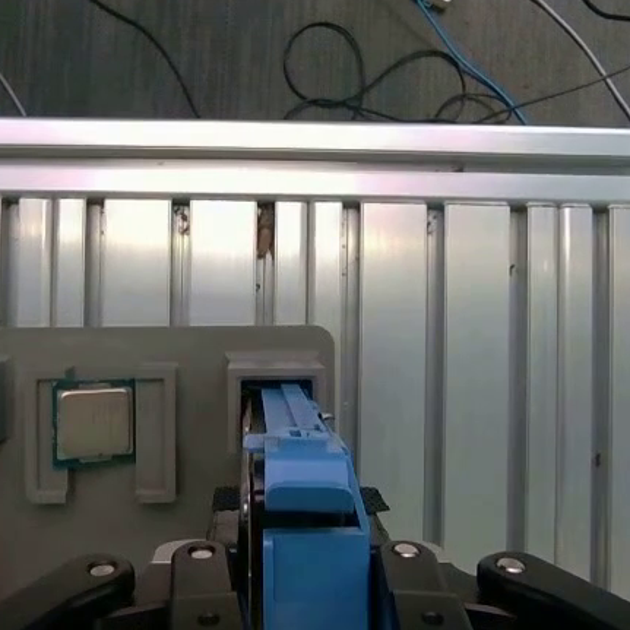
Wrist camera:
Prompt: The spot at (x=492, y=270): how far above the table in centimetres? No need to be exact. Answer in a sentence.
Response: Measured up from the table, the spot at (x=492, y=270) is at 0 cm.

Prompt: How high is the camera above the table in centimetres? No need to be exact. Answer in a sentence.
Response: The camera is 27 cm above the table.

